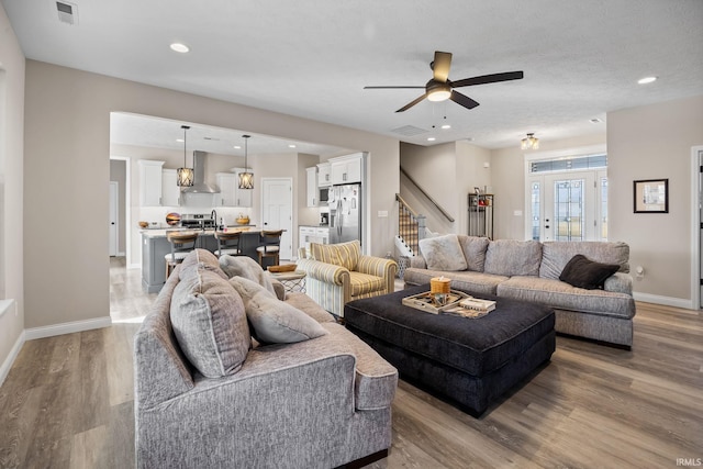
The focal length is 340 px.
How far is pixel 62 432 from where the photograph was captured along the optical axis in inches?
75.2

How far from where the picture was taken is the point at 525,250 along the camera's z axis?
13.5 ft

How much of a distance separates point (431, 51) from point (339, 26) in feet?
3.03

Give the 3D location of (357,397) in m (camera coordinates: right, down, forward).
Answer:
(0.03, 0.76, 1.59)

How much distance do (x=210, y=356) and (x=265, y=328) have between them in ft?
1.06

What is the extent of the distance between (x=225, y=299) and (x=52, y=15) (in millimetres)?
2884

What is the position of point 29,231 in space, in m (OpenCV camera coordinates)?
(-3.14, -0.03, 3.30)

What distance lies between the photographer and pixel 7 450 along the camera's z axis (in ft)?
5.72

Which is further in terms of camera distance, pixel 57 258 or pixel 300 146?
pixel 300 146

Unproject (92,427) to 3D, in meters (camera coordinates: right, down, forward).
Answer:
(-1.49, 1.11, 1.95)

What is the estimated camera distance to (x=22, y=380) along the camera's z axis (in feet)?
8.15

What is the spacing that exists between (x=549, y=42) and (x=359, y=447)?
138 inches

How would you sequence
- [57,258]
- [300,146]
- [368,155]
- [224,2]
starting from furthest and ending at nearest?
[300,146] > [368,155] > [57,258] > [224,2]

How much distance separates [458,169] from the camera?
727 cm

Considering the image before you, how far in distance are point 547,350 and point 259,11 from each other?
11.3 feet

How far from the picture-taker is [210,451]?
135cm

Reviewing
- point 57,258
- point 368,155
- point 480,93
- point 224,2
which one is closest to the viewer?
point 224,2

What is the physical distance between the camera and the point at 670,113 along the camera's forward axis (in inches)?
178

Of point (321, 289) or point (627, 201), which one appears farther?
point (627, 201)

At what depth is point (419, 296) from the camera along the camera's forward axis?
9.70 ft

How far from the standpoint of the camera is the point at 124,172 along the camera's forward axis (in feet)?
31.3

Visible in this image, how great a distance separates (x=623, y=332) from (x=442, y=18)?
3.09 metres
